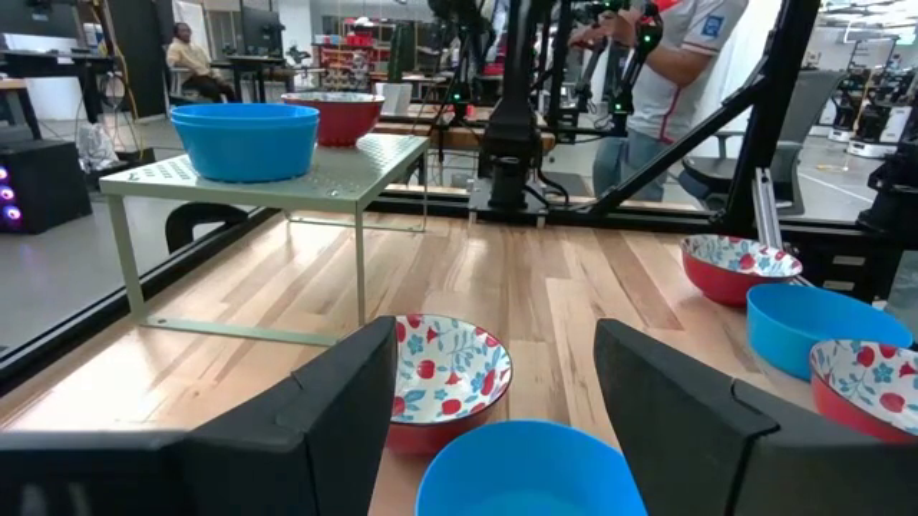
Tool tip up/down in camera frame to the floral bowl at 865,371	down
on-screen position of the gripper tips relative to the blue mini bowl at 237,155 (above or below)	below
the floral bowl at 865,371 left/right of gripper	right
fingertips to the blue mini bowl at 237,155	33 centimeters
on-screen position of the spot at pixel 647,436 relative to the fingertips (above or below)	below
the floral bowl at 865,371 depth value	34 centimeters
